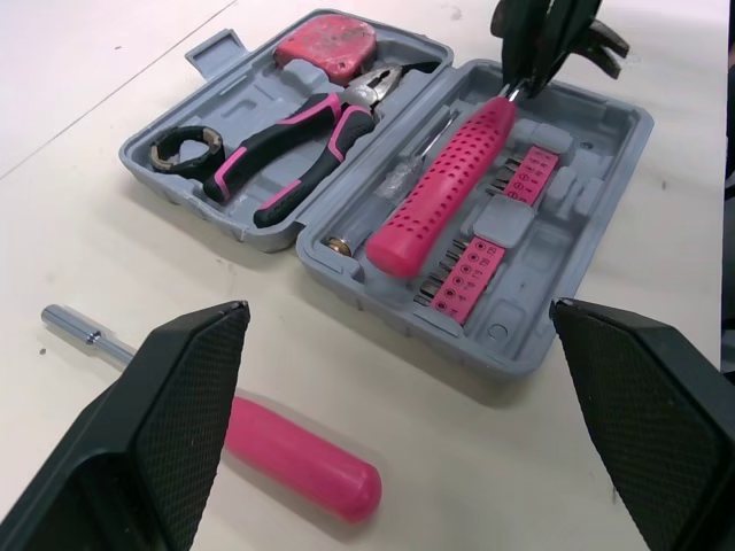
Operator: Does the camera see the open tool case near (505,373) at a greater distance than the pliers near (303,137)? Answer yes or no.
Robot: No
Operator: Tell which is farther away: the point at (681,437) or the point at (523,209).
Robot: The point at (523,209)
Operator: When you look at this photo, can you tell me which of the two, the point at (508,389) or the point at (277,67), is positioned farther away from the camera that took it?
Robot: The point at (277,67)
